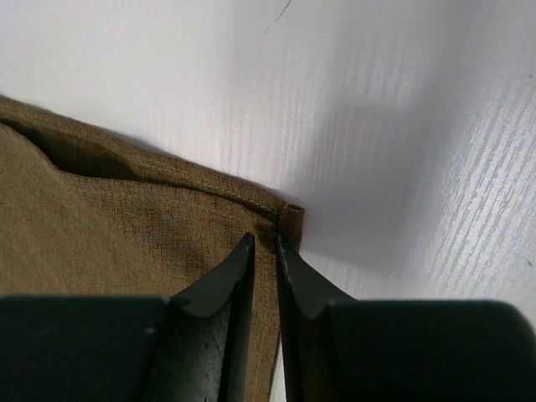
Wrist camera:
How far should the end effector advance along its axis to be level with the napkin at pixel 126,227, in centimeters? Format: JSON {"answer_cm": 2.3}
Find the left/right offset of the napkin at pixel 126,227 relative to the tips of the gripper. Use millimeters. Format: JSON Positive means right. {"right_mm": -77}
